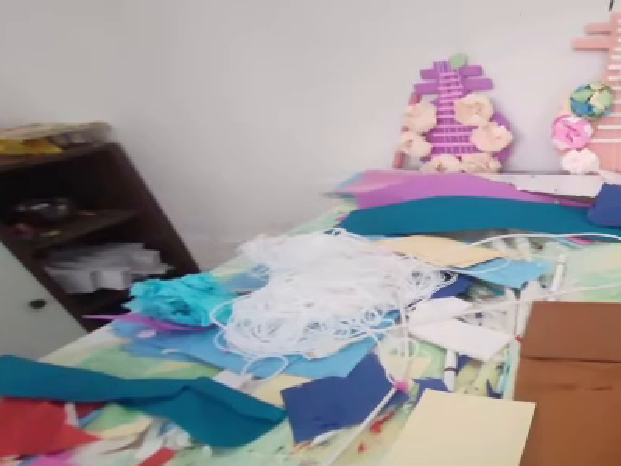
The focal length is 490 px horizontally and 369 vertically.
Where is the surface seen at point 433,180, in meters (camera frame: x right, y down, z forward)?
(0.179, -0.115, 0.798)

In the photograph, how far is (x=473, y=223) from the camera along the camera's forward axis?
665 mm

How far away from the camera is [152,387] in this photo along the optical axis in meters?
0.474

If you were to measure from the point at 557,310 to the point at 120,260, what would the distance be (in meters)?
1.469

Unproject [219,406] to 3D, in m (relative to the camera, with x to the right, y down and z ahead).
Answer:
(-0.062, 0.171, 0.425)

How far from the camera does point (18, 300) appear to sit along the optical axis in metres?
1.549

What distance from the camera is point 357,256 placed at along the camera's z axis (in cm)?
57.2

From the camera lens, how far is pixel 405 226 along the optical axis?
72.1cm

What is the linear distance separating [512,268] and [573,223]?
0.476 ft

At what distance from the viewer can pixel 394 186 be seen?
826 millimetres

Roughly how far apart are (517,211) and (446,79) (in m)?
0.418

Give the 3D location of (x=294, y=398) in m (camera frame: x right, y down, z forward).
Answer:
(-0.013, 0.169, 0.418)

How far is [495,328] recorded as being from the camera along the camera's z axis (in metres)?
0.416

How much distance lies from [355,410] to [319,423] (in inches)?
1.01

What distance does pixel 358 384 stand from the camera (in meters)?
0.407

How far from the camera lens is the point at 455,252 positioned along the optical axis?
1.841 ft
